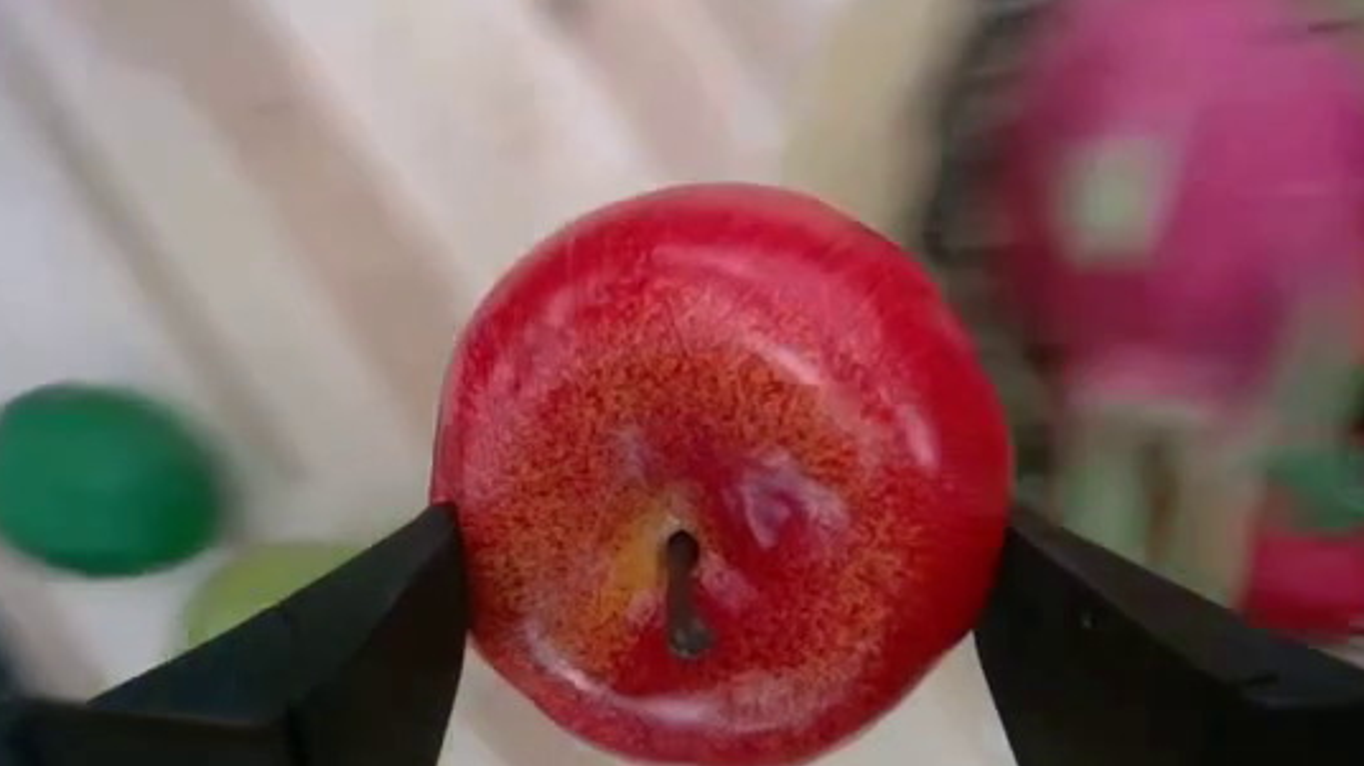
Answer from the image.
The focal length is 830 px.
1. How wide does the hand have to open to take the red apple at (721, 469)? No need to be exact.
6 centimeters
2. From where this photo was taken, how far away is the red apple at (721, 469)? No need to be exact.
9 centimeters
